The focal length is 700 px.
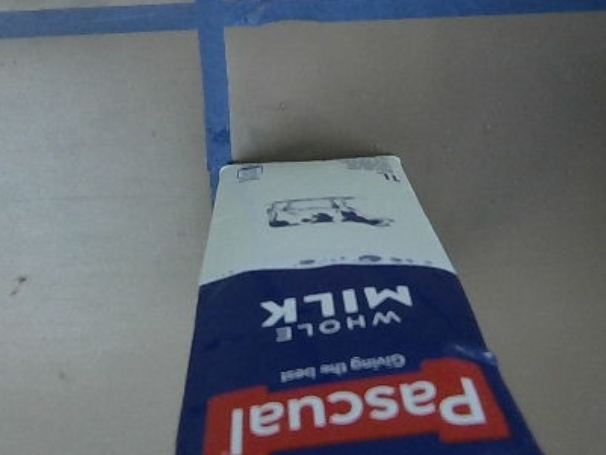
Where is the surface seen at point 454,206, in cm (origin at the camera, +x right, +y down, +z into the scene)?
(6.5, -0.9, 30.1)

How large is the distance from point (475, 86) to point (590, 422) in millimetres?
182

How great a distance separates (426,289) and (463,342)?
0.025 meters

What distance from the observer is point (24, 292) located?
0.317 m

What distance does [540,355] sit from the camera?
1.084 feet

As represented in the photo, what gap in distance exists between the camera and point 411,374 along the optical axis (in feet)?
0.467

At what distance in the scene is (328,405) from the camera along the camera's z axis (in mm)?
131

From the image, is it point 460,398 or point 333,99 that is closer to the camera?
point 460,398

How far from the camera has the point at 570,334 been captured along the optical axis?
32.6 centimetres

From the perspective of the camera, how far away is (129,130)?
0.945 feet

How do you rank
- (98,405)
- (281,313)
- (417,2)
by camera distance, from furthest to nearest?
(98,405)
(417,2)
(281,313)

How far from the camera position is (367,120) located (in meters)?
0.286

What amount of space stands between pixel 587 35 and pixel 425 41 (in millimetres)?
63

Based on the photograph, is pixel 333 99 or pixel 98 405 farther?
pixel 98 405

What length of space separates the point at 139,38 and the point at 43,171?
2.81 inches

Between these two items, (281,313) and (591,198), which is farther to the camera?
(591,198)

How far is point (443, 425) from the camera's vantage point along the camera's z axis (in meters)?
0.122

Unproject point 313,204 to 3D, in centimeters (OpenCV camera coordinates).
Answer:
(0.4, -0.8, 23.4)

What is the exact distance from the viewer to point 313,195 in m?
0.242

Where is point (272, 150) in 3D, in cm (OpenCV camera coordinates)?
(-1.3, -3.2, 29.1)

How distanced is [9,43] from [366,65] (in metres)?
0.140

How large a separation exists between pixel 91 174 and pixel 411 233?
0.150 meters

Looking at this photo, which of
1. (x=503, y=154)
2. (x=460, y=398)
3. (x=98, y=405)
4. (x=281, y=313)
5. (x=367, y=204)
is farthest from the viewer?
(x=98, y=405)
